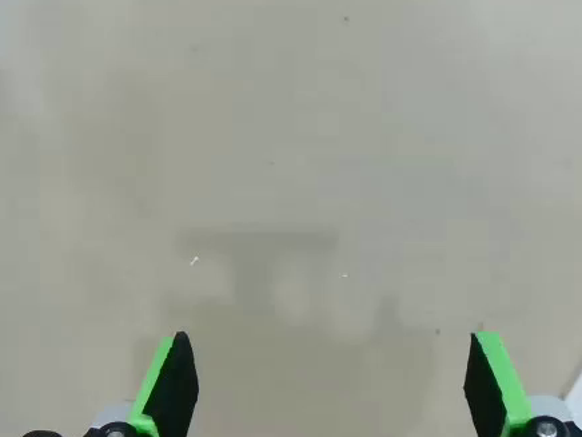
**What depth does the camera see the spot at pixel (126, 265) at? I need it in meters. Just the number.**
0.240

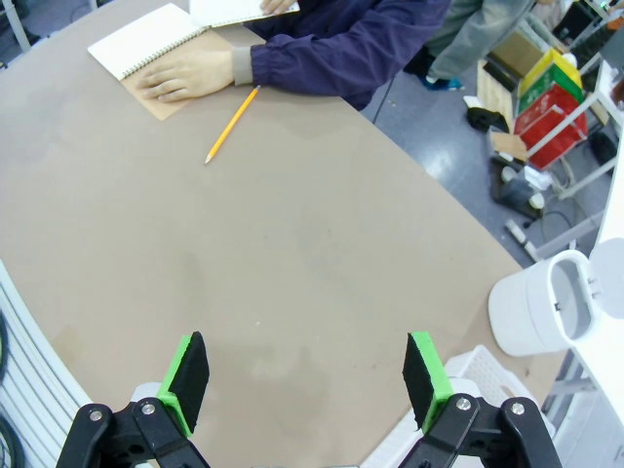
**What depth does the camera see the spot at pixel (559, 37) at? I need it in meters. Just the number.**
2.007

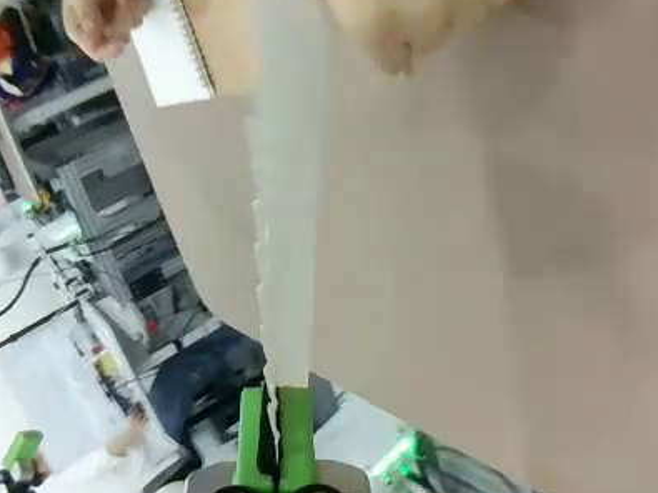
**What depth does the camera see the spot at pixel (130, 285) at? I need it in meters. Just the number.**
2.329

